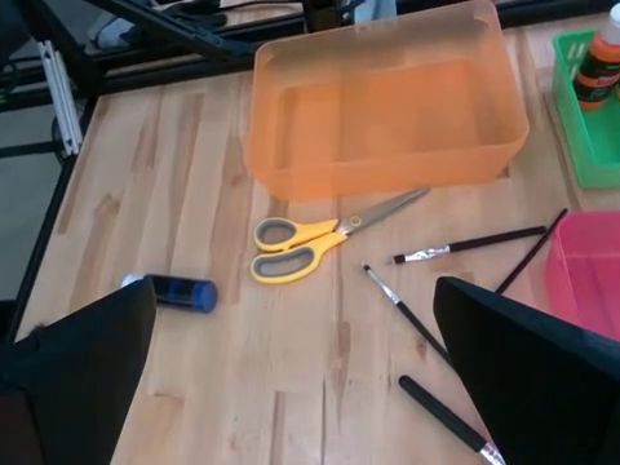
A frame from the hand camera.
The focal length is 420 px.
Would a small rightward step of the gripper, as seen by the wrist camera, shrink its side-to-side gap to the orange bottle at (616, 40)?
Yes
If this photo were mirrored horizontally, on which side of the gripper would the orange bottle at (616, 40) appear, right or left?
Left
